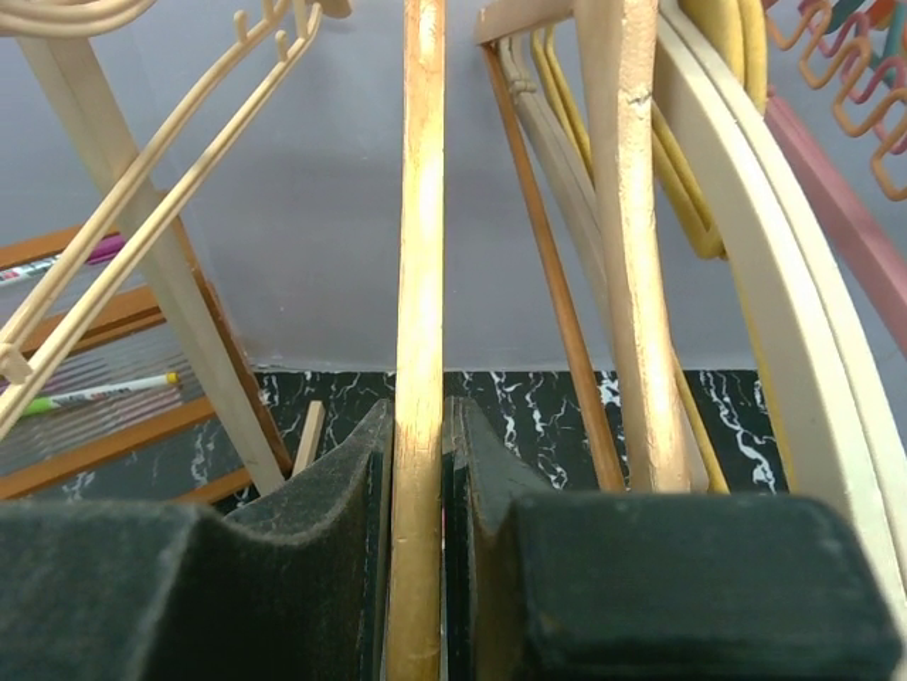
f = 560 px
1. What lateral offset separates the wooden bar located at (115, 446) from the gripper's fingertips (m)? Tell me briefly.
Something like 0.262 m left.
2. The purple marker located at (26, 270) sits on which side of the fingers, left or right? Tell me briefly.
My answer: left.
